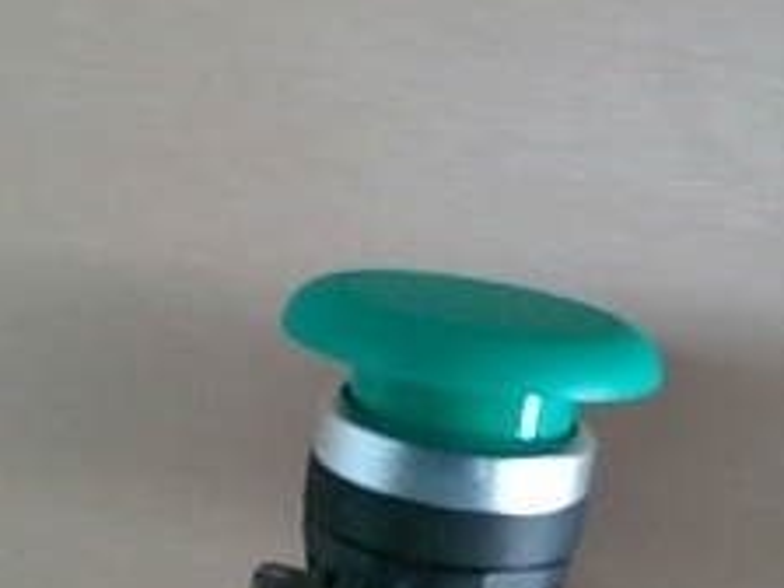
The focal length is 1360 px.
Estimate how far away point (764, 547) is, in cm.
20.4
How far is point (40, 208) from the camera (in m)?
0.216
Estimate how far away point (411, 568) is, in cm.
13.4
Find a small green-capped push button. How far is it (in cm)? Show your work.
Pixel: (460, 362)
Endpoints: (288, 335), (647, 395)
Size in pixels = √((647 - 288)² + (395 - 335)²) = 364 px
Actual size ≈ 3.7 cm
Depth = focal length × actual size / size in pixels = 1360 × 3.7 / 364 = 13.8 cm
